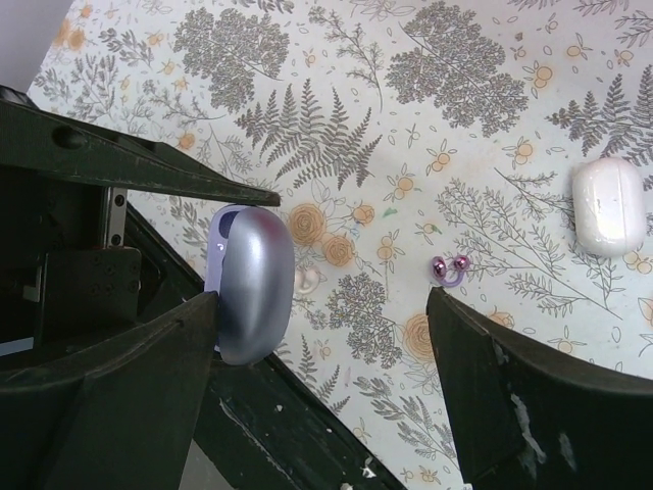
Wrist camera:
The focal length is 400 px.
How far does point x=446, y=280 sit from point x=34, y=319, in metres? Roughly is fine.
roughly 0.27 metres

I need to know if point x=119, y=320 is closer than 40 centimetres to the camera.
yes

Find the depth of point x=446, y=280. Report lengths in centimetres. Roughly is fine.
roughly 32 centimetres

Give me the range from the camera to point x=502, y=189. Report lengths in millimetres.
roughly 311 millimetres

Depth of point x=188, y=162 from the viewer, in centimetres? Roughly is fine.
roughly 18 centimetres

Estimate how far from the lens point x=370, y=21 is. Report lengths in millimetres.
roughly 362 millimetres

